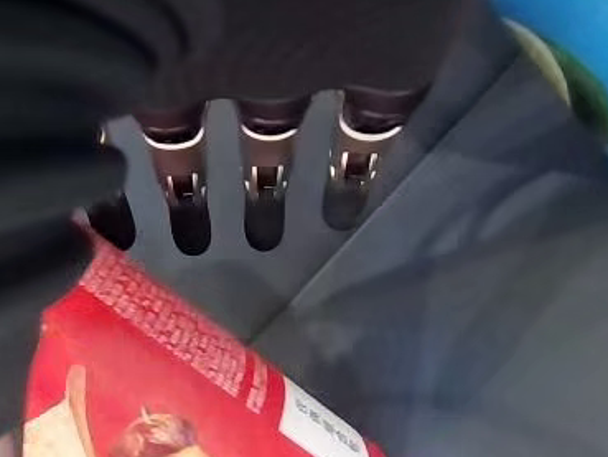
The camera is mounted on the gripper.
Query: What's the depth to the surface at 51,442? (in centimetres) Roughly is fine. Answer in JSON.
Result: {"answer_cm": 9}
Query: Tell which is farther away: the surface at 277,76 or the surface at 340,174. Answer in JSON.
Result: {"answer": "surface at 340,174"}
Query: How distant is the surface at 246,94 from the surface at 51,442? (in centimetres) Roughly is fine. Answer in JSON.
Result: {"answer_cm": 7}
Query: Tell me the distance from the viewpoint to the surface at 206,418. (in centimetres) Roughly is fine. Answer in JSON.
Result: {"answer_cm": 10}
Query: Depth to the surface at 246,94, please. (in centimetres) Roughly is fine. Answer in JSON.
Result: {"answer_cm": 8}
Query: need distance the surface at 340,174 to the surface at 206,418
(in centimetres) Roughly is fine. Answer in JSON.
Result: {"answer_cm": 7}
